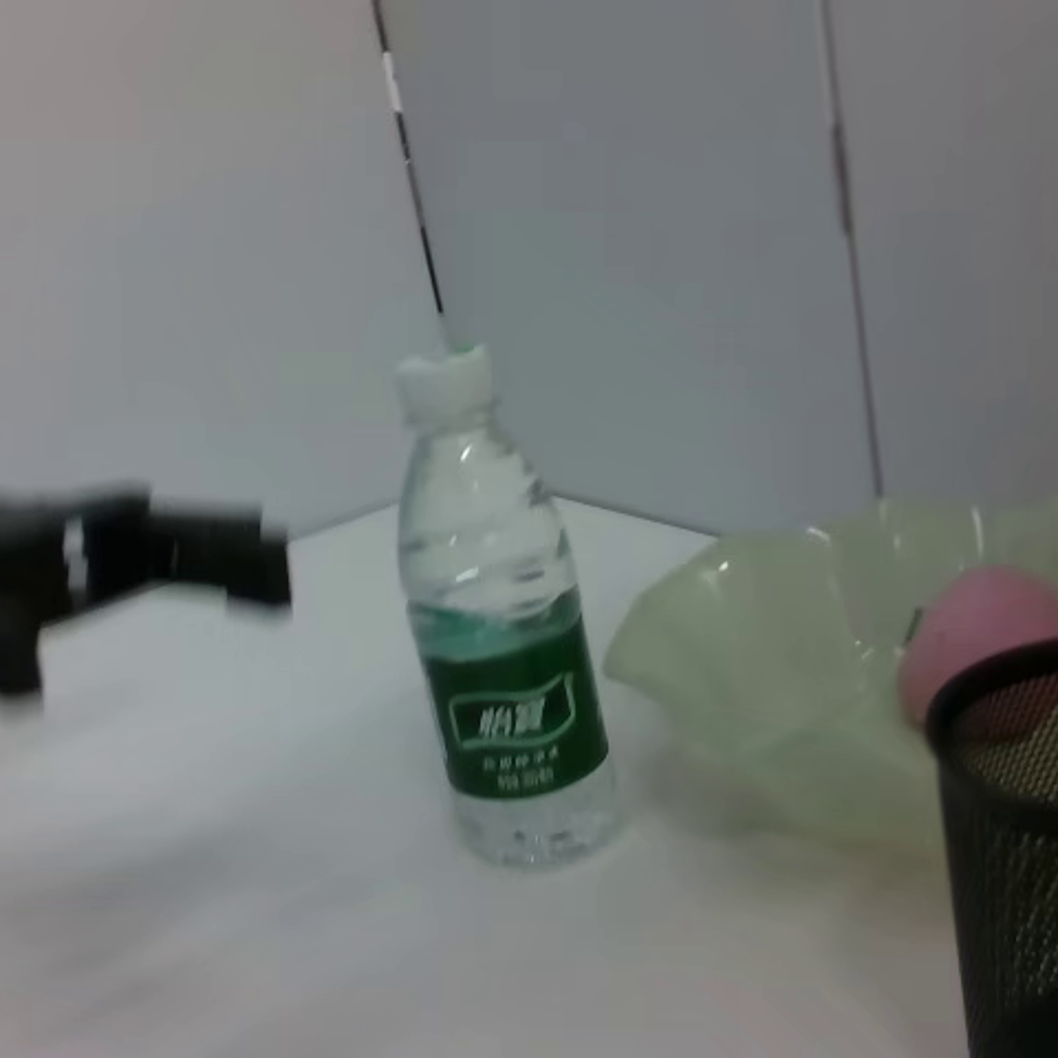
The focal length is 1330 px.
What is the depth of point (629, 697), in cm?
58.7
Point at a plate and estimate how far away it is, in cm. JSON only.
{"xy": [774, 664], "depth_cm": 54.2}
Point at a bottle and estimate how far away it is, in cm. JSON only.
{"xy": [499, 640], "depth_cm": 43.3}
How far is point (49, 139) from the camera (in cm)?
81.6
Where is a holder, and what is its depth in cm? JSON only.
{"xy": [1050, 862], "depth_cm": 26.2}
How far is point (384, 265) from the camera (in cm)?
92.5
